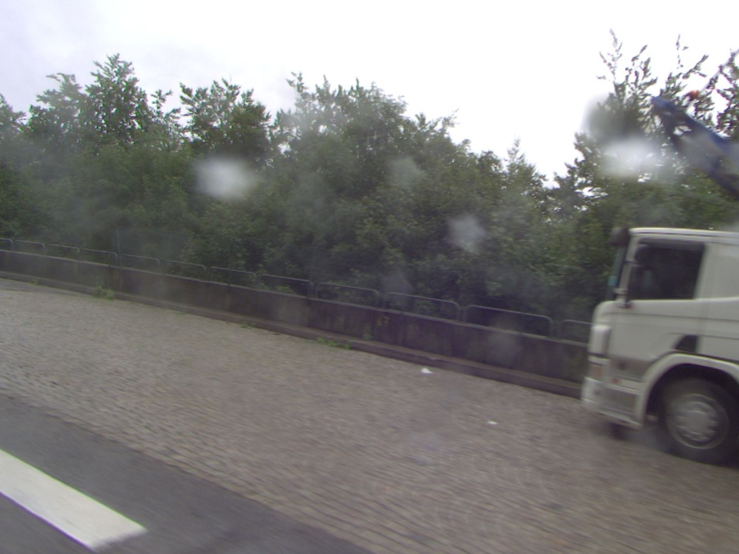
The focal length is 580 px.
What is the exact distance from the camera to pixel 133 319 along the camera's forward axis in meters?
13.0

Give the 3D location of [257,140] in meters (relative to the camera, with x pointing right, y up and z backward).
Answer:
(-5.68, 6.82, -31.29)

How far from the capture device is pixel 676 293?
21.5 ft

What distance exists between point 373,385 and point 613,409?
337 centimetres

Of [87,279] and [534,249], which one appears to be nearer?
[534,249]

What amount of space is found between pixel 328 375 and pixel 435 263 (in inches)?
343

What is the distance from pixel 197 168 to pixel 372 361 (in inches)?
658

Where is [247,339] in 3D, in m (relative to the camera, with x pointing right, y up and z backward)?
(-2.41, -1.22, -12.06)

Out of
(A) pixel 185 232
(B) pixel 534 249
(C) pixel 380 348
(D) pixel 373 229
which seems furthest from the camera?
(A) pixel 185 232

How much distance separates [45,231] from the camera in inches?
1190

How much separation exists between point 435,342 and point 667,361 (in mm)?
6229

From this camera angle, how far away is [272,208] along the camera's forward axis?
71.0ft

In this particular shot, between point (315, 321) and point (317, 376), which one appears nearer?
point (317, 376)

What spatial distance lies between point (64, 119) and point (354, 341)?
115 ft

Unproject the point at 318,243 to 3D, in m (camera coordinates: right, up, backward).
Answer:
(-1.62, 1.04, -19.41)

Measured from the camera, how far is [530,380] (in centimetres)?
1033

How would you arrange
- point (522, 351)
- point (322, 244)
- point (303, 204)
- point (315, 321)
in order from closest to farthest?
1. point (522, 351)
2. point (315, 321)
3. point (322, 244)
4. point (303, 204)

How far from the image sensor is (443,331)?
1235cm

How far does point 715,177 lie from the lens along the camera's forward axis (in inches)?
334

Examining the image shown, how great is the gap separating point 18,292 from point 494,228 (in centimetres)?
1240

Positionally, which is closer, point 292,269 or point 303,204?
point 292,269

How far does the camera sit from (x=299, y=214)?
20188 millimetres

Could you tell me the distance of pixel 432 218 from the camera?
18.5 m
